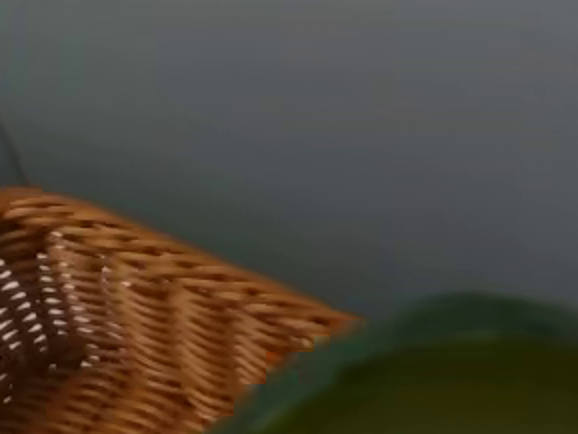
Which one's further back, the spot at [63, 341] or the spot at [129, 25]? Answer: I'd go with the spot at [129, 25].
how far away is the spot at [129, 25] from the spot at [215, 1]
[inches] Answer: Close to 2.8 in.
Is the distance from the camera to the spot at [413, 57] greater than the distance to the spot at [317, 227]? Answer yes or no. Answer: No.
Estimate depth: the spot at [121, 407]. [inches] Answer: 17.1 in.
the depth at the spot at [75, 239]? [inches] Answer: Around 16.6 in.
